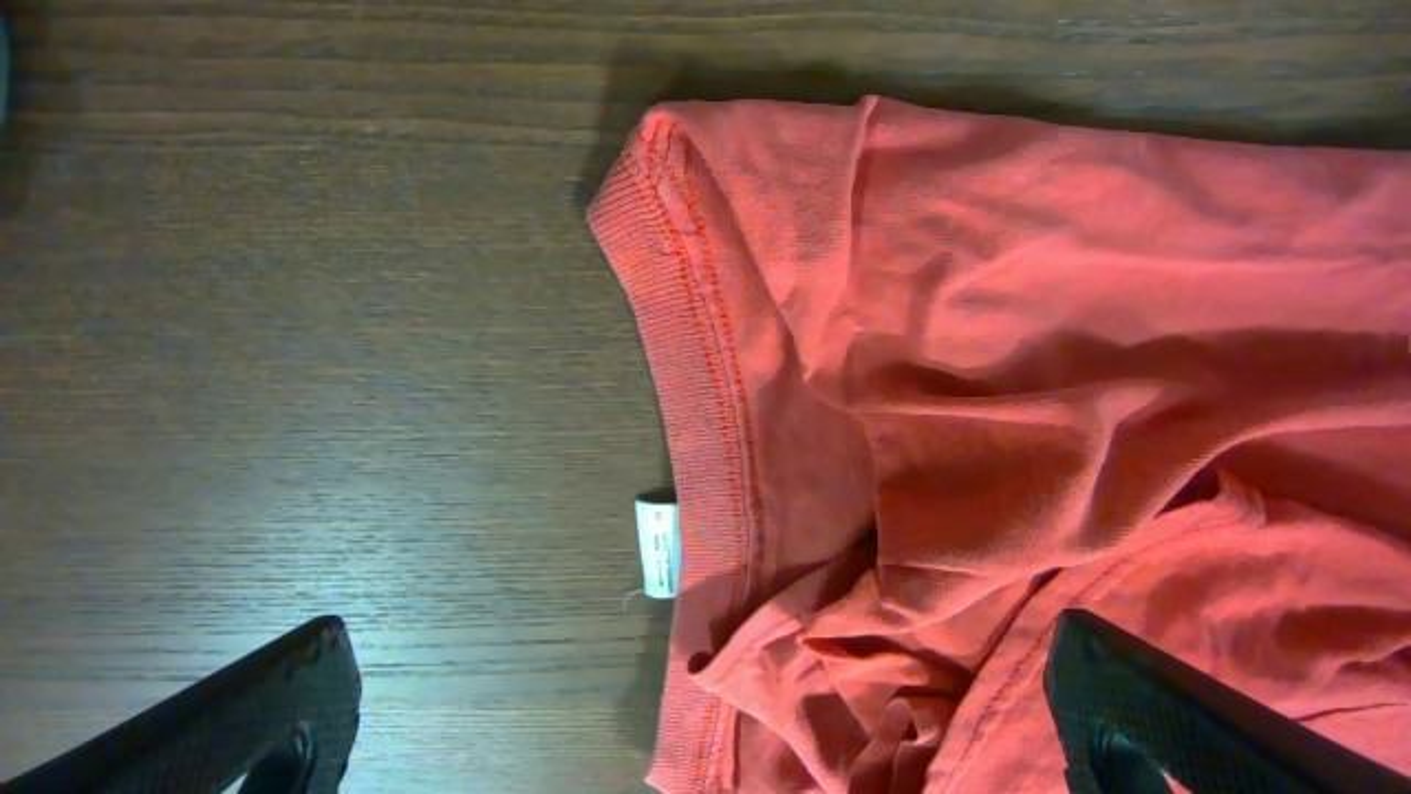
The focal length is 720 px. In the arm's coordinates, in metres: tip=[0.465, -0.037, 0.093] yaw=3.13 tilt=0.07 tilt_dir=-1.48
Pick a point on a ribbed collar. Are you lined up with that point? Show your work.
Ribbed collar: pixel (695, 378)
Spot straight below the gripper: (707, 387)
Gap right in the image ≈ -0.003 m
Gap up in the image ≈ 0.003 m
Image right, in the arm's axes = (cos(yaw), sin(yaw)) = (cos(3.13), sin(3.13)) = (-1.000, 0.012)
Image up, in the arm's axes = (-sin(yaw), cos(yaw)) = (-0.012, -1.000)
Move = gap right · image right + gap up · image up = -0.003 · (-1.000, 0.012) + 0.003 · (-0.012, -1.000) = (0.003, -0.003) m
Goal = tip + move = (0.465, -0.037) + (0.003, -0.003) = (0.468, -0.040) m
Length of the move = √(0.003² + (-0.003)²) = 0.004 m
Lined up (within 0.02 m)? 0.004 < 0.02, so yes
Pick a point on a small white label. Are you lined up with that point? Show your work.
Small white label: pixel (658, 541)
Spot straight below the gripper: (707, 387)
Gap right in the image ≈ -0.013 m
Gap up in the image ≈ -0.049 m
Image right, in the arm's axes = (cos(yaw), sin(yaw)) = (cos(3.13), sin(3.13)) = (-1.000, 0.012)
Image up, in the arm's axes = (-sin(yaw), cos(yaw)) = (-0.012, -1.000)
Move = gap right · image right + gap up · image up = -0.013 · (-1.000, 0.012) + (-0.049) · (-0.012, -1.000) = (0.014, 0.049) m
Goal = tip + move = (0.465, -0.037) + (0.014, 0.049) = (0.479, 0.012) m
Length of the move = √(0.014² + 0.049²) = 0.051 m
Lined up (within 0.02 m)? 0.051 ≥ 0.02, so no
